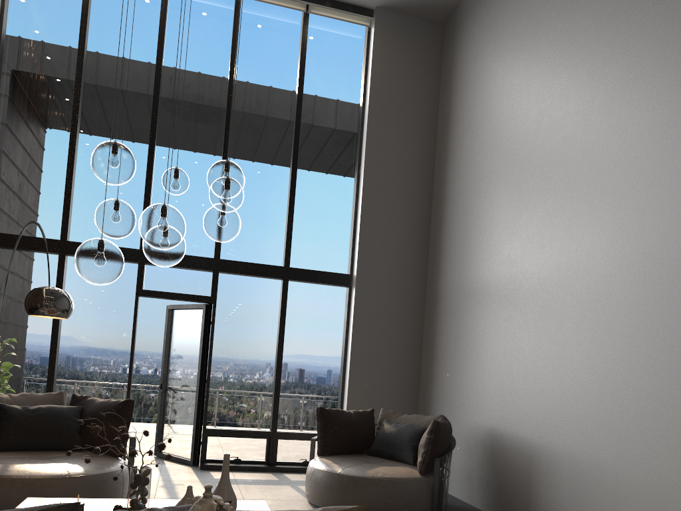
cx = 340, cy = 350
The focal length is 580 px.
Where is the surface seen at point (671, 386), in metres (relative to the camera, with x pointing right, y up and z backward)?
(2.07, -0.23, -3.64)

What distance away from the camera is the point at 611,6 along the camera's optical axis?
448cm

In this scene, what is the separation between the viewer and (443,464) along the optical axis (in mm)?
5318

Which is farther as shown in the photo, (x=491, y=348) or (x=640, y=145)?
(x=491, y=348)

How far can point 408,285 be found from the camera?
7497mm

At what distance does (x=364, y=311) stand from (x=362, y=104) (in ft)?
8.88

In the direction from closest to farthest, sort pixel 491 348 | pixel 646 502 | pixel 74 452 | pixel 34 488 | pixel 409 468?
1. pixel 646 502
2. pixel 34 488
3. pixel 74 452
4. pixel 409 468
5. pixel 491 348

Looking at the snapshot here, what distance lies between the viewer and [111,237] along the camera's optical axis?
11.5 feet

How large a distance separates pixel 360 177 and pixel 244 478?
4009 mm

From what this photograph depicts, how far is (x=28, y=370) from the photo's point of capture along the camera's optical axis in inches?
259

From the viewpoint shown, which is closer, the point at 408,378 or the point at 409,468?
the point at 409,468

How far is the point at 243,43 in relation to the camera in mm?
7275

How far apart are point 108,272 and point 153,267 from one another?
4226 millimetres

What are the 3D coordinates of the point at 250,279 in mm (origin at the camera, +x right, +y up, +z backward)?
(-1121, 886, -7243)

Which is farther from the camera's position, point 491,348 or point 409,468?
point 491,348

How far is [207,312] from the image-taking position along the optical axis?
709 centimetres

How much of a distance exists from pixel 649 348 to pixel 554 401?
1.06 meters

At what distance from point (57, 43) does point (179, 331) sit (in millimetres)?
3591

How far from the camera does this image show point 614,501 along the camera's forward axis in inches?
159

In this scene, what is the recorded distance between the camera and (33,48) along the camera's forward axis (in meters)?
6.66

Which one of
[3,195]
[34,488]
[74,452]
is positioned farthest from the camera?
[3,195]

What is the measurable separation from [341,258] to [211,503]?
6.49 metres

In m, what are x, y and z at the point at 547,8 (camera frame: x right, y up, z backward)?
(1.90, 3.13, -5.34)
